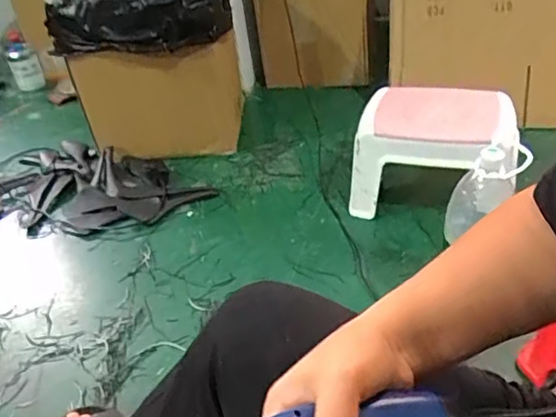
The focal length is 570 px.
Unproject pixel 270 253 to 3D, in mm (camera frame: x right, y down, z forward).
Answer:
(-16, 92, 1174)

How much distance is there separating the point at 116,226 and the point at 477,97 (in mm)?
806

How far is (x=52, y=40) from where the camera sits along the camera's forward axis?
4.167 ft

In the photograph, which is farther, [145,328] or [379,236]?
[379,236]

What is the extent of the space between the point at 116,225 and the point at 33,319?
0.278 meters

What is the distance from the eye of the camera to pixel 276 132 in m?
1.477

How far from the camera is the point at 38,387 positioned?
0.938 metres

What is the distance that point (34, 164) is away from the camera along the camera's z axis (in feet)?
4.857

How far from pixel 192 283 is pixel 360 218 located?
37.9cm

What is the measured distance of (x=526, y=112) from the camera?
1350mm

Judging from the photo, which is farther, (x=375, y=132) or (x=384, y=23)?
(x=384, y=23)

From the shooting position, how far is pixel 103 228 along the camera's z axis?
4.104ft

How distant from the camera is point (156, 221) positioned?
4.147ft

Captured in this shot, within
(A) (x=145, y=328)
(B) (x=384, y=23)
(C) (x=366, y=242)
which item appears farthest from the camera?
(B) (x=384, y=23)

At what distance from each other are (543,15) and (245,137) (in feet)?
2.465

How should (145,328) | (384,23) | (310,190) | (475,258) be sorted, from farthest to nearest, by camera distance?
1. (384,23)
2. (310,190)
3. (145,328)
4. (475,258)

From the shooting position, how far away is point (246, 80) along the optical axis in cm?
173.1

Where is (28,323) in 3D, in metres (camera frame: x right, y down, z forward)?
(-0.471, 0.217, 1.056)

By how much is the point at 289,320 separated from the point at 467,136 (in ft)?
2.338

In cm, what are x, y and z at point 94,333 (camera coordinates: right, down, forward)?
(-33.6, 22.8, 102.8)

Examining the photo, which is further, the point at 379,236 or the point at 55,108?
the point at 55,108

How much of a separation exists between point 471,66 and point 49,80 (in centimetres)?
127.5

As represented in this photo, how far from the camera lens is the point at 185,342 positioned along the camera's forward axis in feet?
3.276
